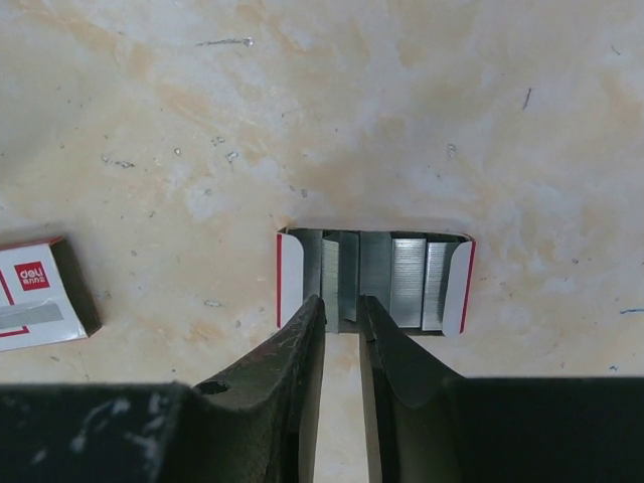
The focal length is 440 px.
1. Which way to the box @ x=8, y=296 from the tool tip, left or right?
left
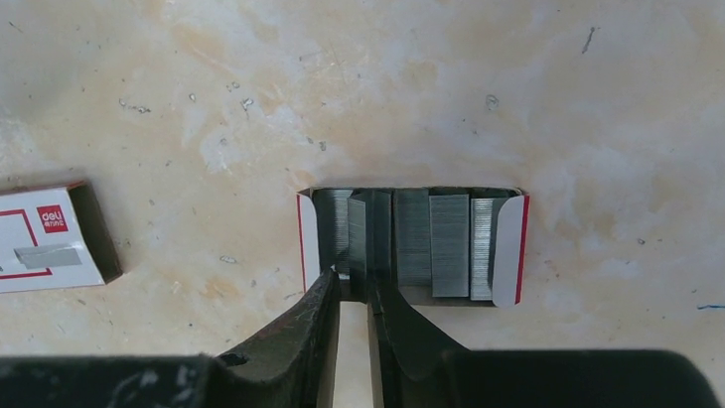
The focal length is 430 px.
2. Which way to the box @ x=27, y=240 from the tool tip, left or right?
left
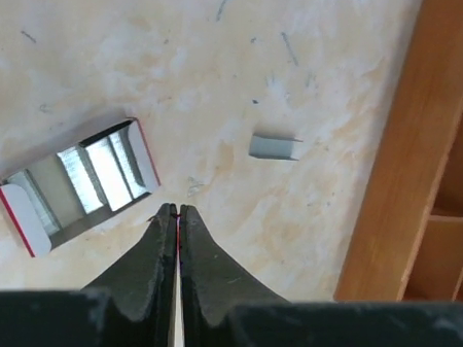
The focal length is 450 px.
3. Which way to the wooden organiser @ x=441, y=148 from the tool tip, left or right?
right
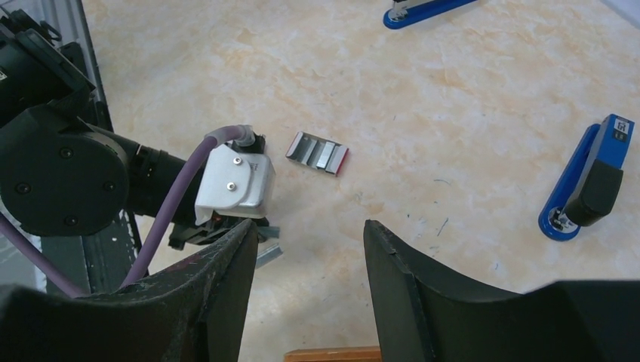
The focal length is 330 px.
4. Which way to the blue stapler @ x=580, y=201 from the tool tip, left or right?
right
